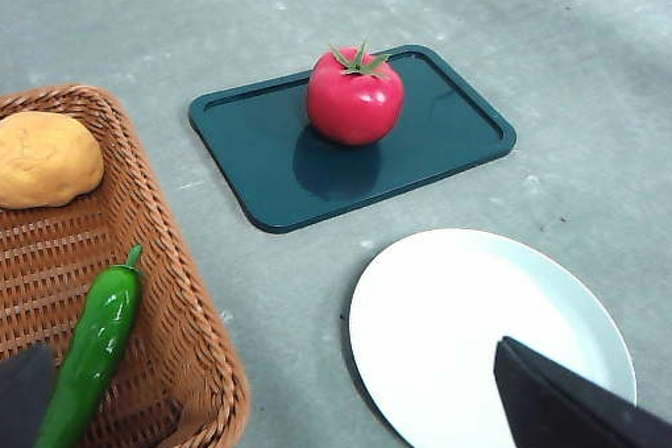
The tomato: how wide (cm)? No need to be exact. Tell me briefly.

8 cm wide.

Farther one, the green chili pepper or the plate? Tell me briefly.

The plate, it's more distant.

Tell me which of the tray and the basket is more distant from the lens. Tell me briefly.

My answer is the tray.

